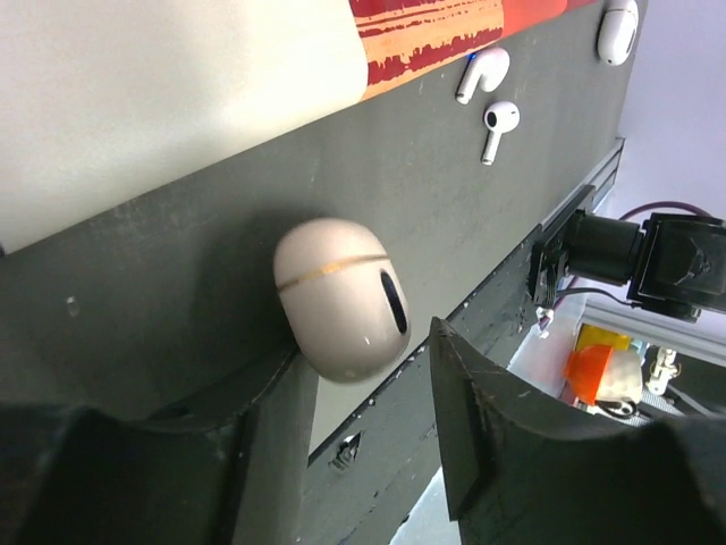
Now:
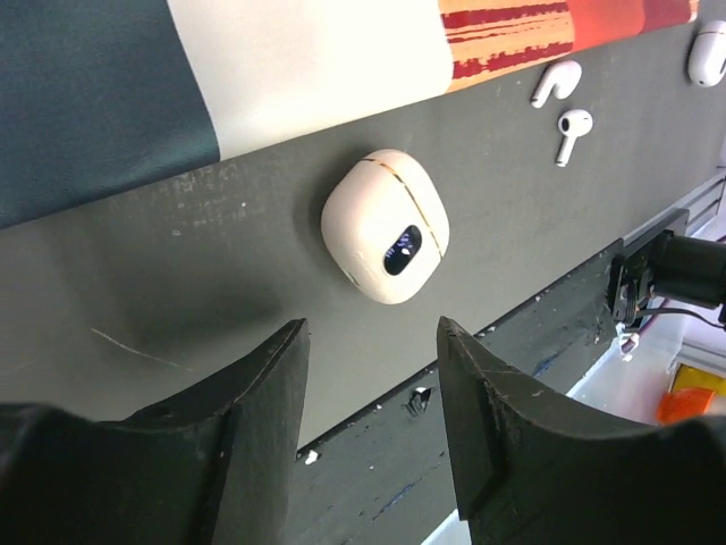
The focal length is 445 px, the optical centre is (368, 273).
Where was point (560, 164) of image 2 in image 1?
[487, 162]
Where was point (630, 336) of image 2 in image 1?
[545, 312]
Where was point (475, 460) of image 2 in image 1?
on the gripper
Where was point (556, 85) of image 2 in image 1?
[482, 77]
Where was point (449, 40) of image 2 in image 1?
[362, 32]
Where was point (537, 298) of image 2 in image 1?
[465, 304]
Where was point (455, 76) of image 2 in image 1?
[371, 81]
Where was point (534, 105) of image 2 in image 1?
[460, 100]
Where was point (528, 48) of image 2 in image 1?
[455, 38]
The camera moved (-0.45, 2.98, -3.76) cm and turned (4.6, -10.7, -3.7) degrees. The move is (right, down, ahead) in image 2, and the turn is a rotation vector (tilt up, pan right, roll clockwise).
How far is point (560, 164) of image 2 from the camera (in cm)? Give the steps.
Match in image 1: (487, 162)
Lens distortion: small
With the camera's turn undone = (487, 162) rotated by (-4.6, 10.7, 3.7) degrees = (585, 204)
Disparity in y = 204 - 164 = 40 px
Pixels from centre = 204 - 273 = -69 px
Depth = (focal length * move down - pixels from centre * move ahead) / disparity = (445 * 2.98 - (-69) * (-3.76)) / 40 = (1326.1 - 259.44) / 40 = 1066.66 / 40 = 26.7 cm
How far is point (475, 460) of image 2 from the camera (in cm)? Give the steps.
Match in image 1: it moves with the camera, so can't triangulate
Estimated depth ~ 9.1 cm
